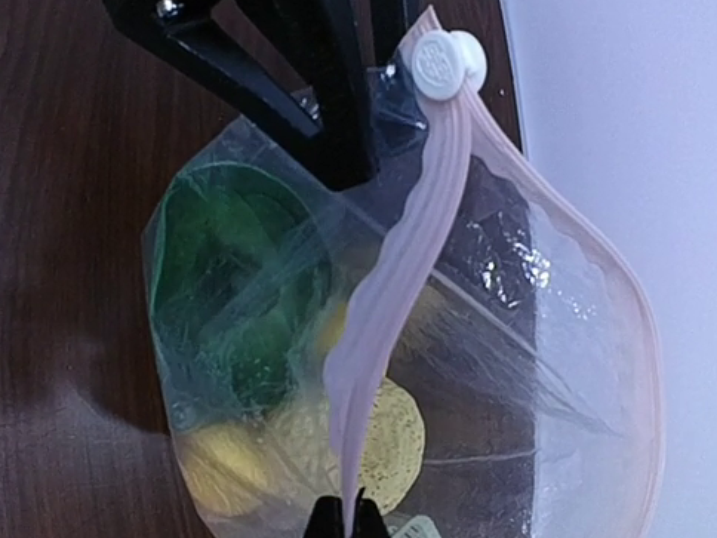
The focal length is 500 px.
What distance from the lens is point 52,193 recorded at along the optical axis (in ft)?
1.01

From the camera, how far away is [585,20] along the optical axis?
58.6 cm

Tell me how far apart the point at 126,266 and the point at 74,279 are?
4.0 centimetres

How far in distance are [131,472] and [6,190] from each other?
0.721 feet

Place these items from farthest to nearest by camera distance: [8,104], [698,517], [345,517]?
[698,517] > [8,104] > [345,517]

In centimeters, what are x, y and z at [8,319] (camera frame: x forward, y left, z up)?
(28.1, 23.6, -3.6)

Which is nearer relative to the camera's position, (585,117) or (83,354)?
(83,354)

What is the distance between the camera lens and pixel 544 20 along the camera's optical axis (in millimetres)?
639

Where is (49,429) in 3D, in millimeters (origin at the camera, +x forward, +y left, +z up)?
(290, 212, -112)

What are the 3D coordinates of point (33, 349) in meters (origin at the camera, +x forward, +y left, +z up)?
(0.290, 0.221, -0.056)

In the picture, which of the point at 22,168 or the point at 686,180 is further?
the point at 686,180

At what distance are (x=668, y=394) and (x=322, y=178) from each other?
0.55 m

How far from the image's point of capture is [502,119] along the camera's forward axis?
0.62 metres

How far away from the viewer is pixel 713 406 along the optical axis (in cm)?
45.2

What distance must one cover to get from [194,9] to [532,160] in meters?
0.63

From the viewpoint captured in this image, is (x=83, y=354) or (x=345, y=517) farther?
(x=83, y=354)

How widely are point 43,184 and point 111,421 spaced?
0.575ft

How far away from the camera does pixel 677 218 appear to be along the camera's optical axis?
50.0 centimetres

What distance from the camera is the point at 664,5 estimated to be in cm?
49.4

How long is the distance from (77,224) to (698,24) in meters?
0.68

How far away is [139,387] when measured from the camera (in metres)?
0.33

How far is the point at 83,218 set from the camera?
320mm

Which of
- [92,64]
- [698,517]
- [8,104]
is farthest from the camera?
[698,517]
